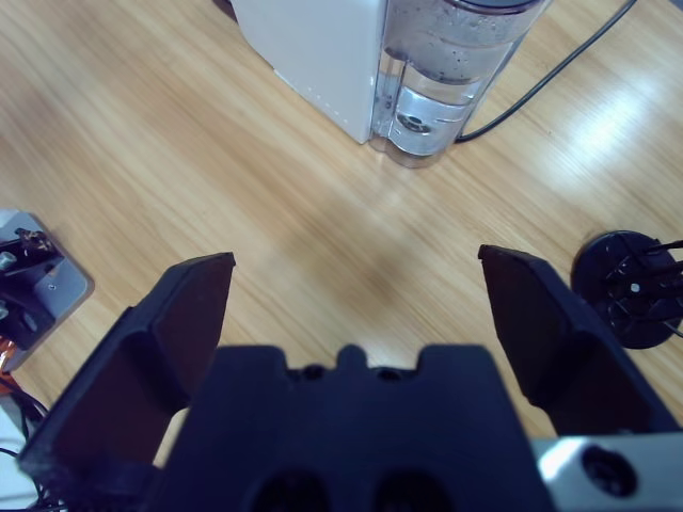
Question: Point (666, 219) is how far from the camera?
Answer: 31.0 centimeters

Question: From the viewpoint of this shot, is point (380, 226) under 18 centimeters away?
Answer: No

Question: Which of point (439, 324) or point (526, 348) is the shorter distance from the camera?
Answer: Point (526, 348)

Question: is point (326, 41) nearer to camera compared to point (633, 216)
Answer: Yes

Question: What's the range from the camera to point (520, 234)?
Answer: 30.4 centimeters

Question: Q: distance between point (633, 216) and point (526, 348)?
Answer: 32.9 centimeters

